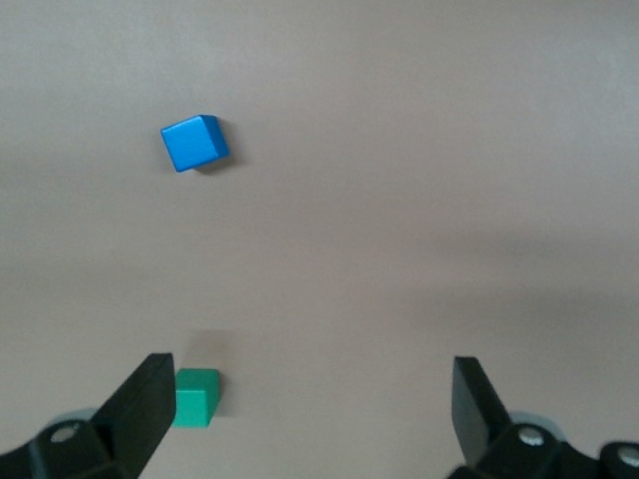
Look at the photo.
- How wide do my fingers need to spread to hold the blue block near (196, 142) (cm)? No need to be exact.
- 6 centimetres.
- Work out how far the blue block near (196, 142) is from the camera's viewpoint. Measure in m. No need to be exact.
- 0.51 metres.
